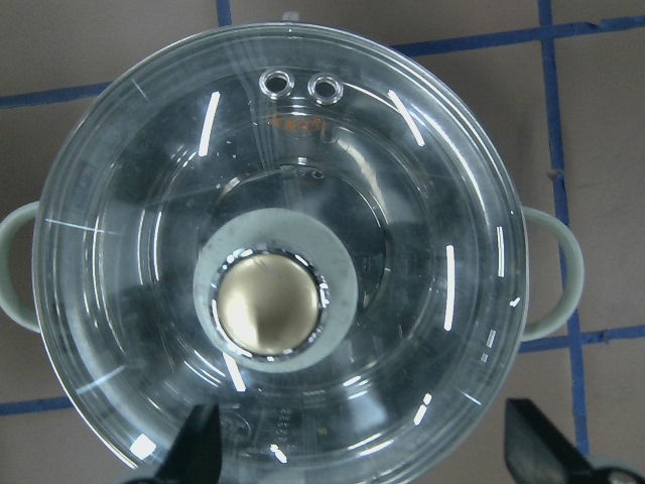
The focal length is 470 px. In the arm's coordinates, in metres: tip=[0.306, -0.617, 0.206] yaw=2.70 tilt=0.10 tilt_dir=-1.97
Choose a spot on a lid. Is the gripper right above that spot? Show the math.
Lid: pixel (280, 227)
Going straight down, the gripper lands at: (342, 313)
Offset right in the picture ≈ -0.029 m
Offset up in the picture ≈ 0.065 m
Picture right, in the arm's axes = (cos(yaw), sin(yaw)) = (cos(2.70), sin(2.70)) = (-0.904, 0.427)
Picture up, in the arm's axes = (-sin(yaw), cos(yaw)) = (-0.427, -0.904)
Move = offset right × picture right + offset up × picture up = -0.029 × (-0.904, 0.427) + 0.065 × (-0.427, -0.904) = (-0.002, -0.071) m
Target = tip + move = (0.306, -0.617) + (-0.002, -0.071) = (0.304, -0.688) m
Distance to move = √((-0.002)² + (-0.071)²) = 0.071 m
Lined up (within 0.02 m)? 0.071 ≥ 0.02, so no
